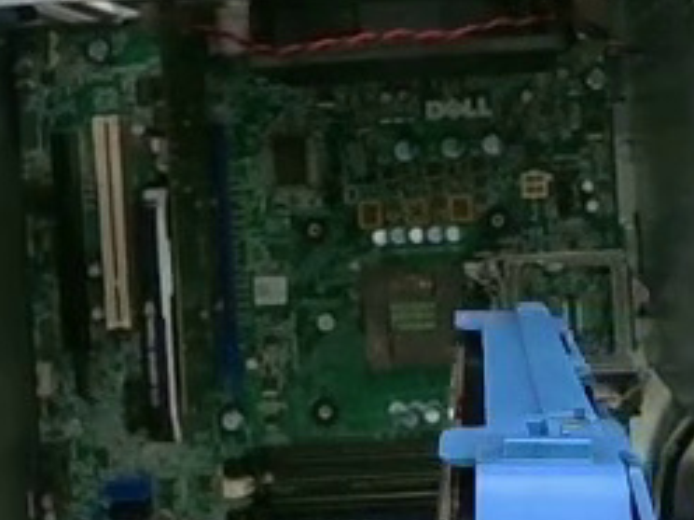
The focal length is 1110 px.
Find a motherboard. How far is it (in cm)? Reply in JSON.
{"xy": [264, 233], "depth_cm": 45.5}
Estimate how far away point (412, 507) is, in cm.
44.7
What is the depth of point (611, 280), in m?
0.450
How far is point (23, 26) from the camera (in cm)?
45.2
